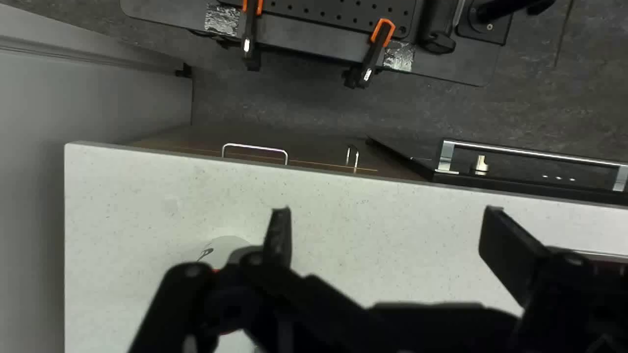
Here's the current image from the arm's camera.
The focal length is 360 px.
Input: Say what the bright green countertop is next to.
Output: The countertop is white, not green.
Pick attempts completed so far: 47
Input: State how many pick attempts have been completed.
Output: 47 pick attempts
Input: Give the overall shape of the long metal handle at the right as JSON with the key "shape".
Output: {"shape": "straight bar"}
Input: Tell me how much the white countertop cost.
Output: I can't tell the countertop's price from a photo.
Input: How far is pixel 355,215 from the mug seen at 226,243? Report lengths in centimeters. Leave out the unit.
Output: 17.4
Input: The mug seen at 226,243 is how far from the camera? Report lengths in centimeters. Leave out the unit.
Output: 46.2
